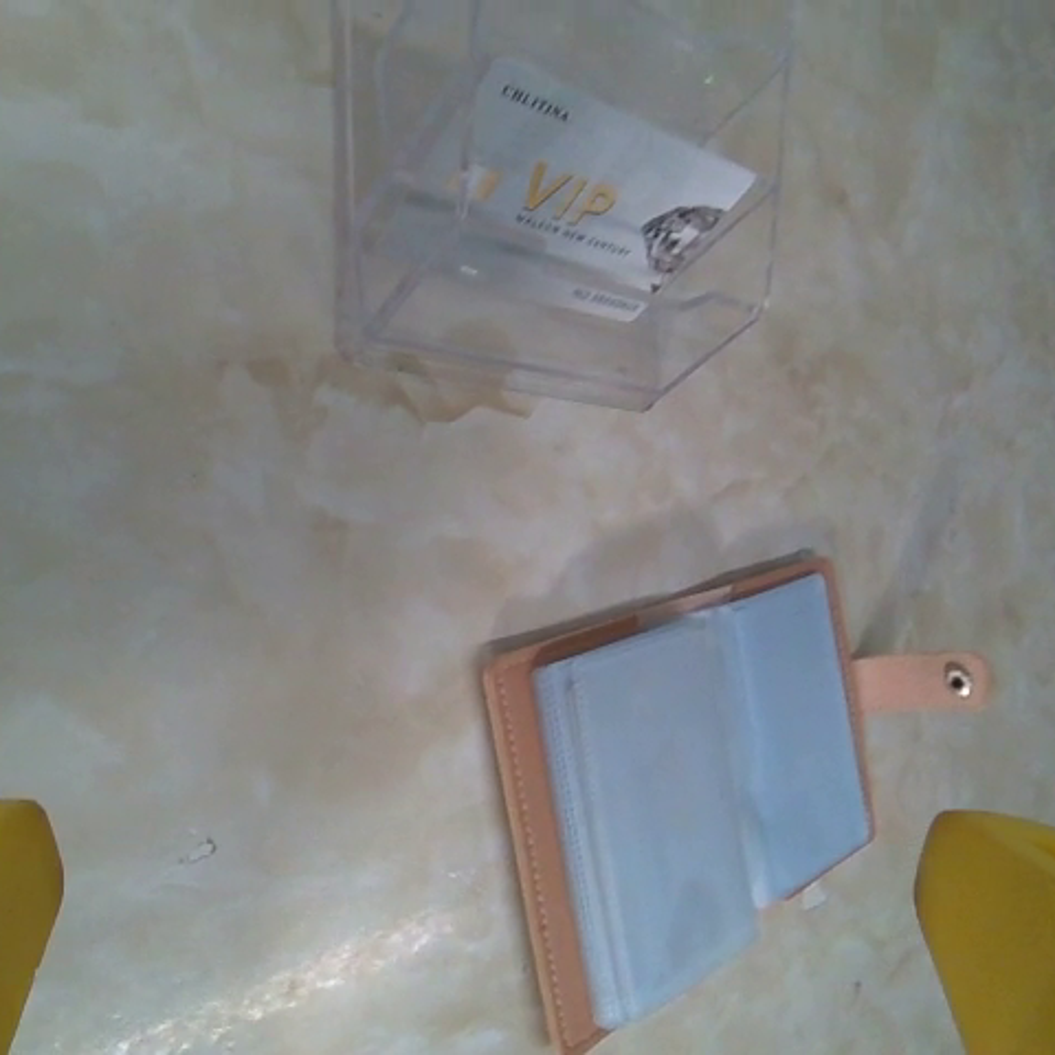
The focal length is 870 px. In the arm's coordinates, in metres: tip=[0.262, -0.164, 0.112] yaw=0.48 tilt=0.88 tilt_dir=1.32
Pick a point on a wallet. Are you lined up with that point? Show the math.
Wallet: pixel (678, 737)
Going straight down, the gripper lands at: (171, 767)
Gap right in the picture ~ 0.138 m
Gap up in the picture ~ 0.001 m
Picture right, in the arm's axes = (cos(yaw), sin(yaw)) = (cos(0.48), sin(0.48)) = (0.887, 0.462)
Picture up, in the arm's axes = (-sin(yaw), cos(yaw)) = (-0.462, 0.887)
Move = gap right * picture right + gap up * picture up = 0.138 * (0.887, 0.462) + 0.001 * (-0.462, 0.887) = (0.122, 0.065) m
Goal = tip + move = (0.262, -0.164) + (0.122, 0.065) = (0.384, -0.099) m
Length of the move = sqrt(0.122**2 + 0.065**2) = 0.138 m
Lined up (within 0.02 m)? 0.138 >= 0.02, so no
